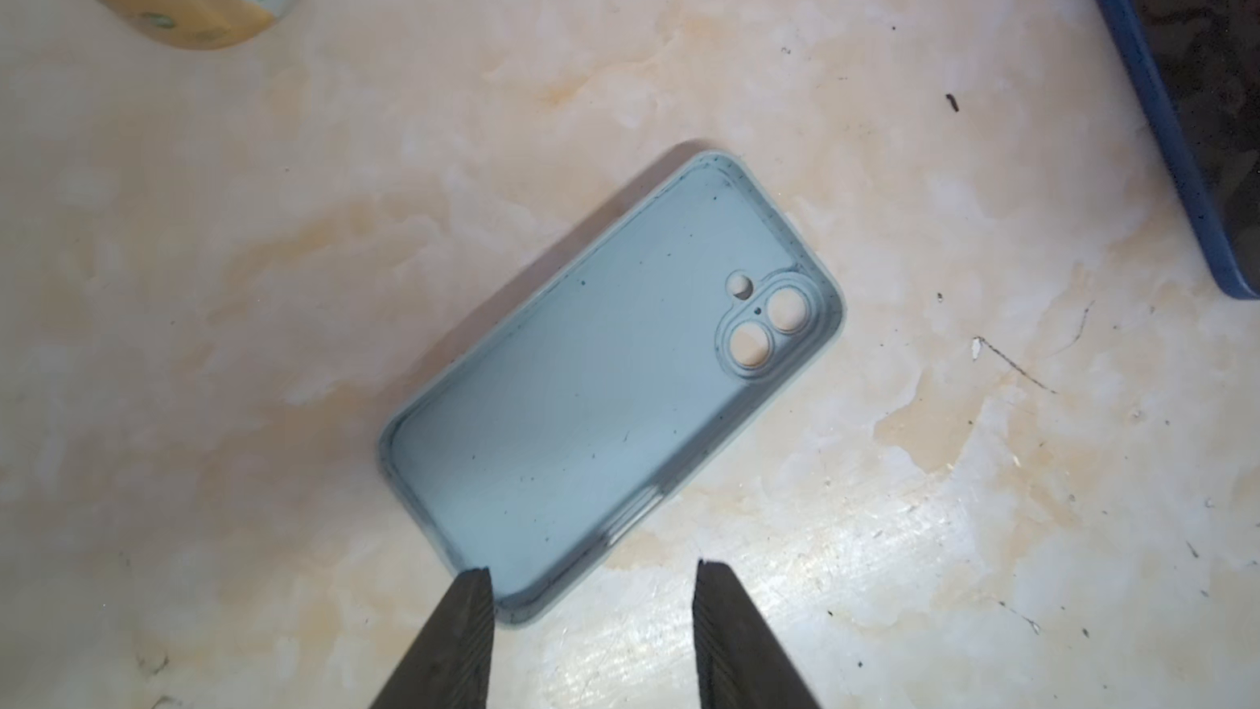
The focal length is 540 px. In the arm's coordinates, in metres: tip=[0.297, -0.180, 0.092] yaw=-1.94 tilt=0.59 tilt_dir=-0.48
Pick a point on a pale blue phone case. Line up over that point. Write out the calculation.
Pale blue phone case: at (604, 408)
Spot straight below the gripper: (570, 490)
Error right in the image ≈ 0.012 m
Error up in the image ≈ 0.024 m
Image right, in the arm's axes = (cos(yaw), sin(yaw)) = (cos(-1.94), sin(-1.94)) = (-0.361, -0.933)
Image up, in the arm's axes = (-sin(yaw), cos(yaw)) = (0.933, -0.361)
Move = error right · image right + error up · image up = 0.012 · (-0.361, -0.933) + 0.024 · (0.933, -0.361) = (0.018, -0.020) m
Target = tip + move = (0.297, -0.180) + (0.018, -0.020) = (0.315, -0.200) m
Length of the move = √(0.018² + (-0.020)²) = 0.027 m
Lined up already (within 0.02 m)? 0.027 ≥ 0.02, so no
